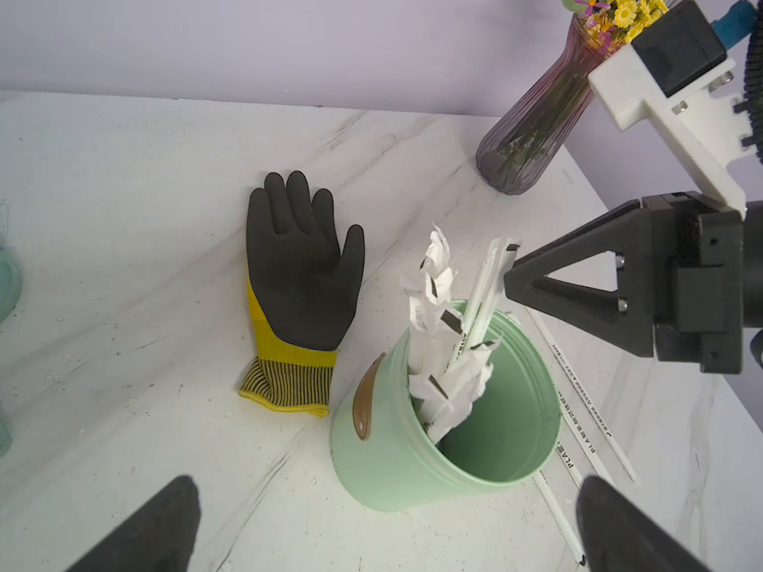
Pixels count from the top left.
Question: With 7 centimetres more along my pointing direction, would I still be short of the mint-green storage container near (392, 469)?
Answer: yes

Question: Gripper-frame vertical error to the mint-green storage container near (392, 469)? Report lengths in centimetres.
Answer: 11.4 down

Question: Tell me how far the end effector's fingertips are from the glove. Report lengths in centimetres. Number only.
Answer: 29.4

